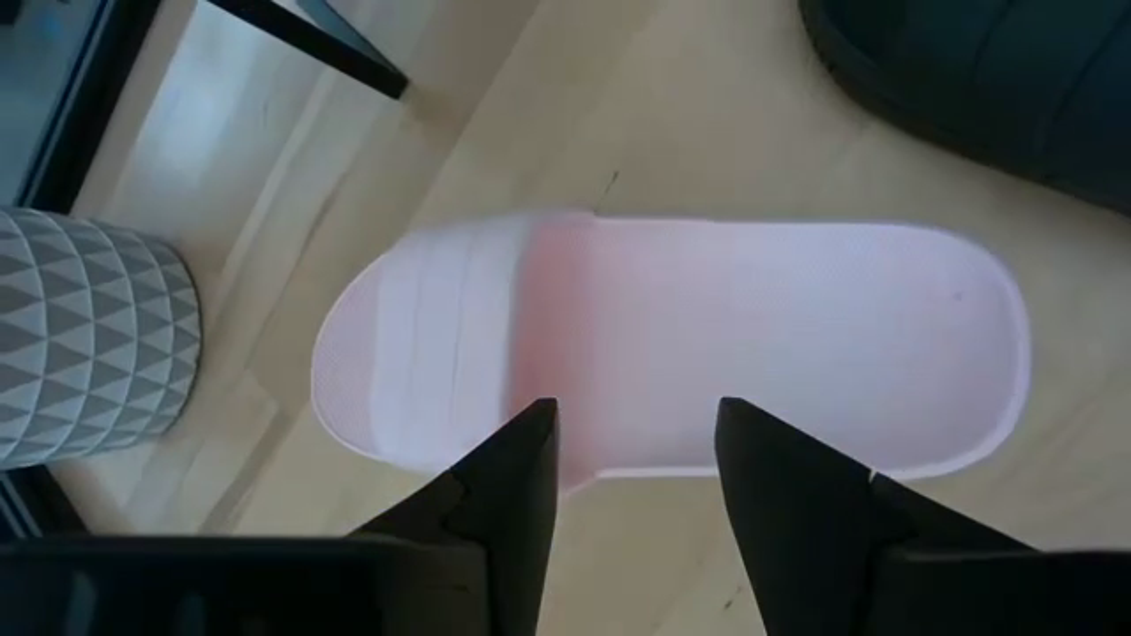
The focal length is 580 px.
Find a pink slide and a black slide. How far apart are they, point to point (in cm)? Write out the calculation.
Pink slide: at (850, 324), depth ≈ 16.9 cm
Black slide: at (995, 76), depth ≈ 14.0 cm
Offset across the image ≈ 6.5 cm
Depth offset = 16.9 − 14.0 = 2.9 cm
Distance = √(offset across the image² + depth offset²) = √(6.5² + 2.9²) = 7.1 cm
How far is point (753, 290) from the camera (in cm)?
17.9
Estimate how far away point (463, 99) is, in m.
0.255
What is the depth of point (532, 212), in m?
0.235
